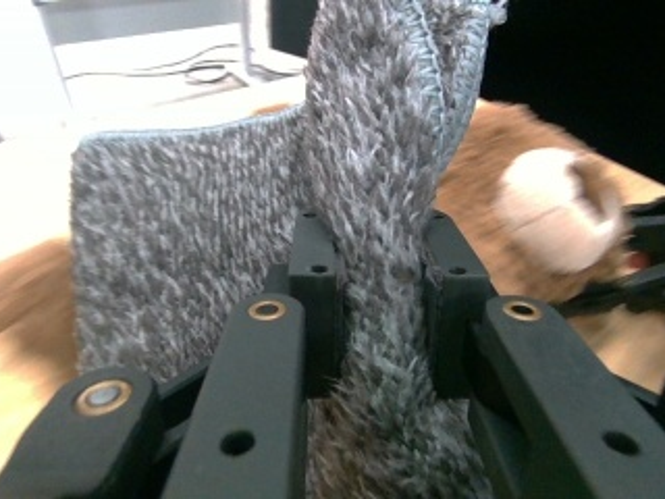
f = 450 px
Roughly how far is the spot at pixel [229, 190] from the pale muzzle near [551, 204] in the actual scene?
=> Somewhere around 15 cm.
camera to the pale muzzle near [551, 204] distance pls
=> Roughly 21 cm from the viewpoint.
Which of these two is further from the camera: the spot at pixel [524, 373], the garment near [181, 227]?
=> I'd go with the garment near [181, 227].
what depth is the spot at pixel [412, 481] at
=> Approximately 8 cm.
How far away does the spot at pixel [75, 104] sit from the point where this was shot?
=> Looks like 182 cm.
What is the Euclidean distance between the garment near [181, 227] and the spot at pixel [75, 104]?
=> Somewhere around 202 cm.
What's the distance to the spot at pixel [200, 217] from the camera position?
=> It's roughly 15 cm from the lens.
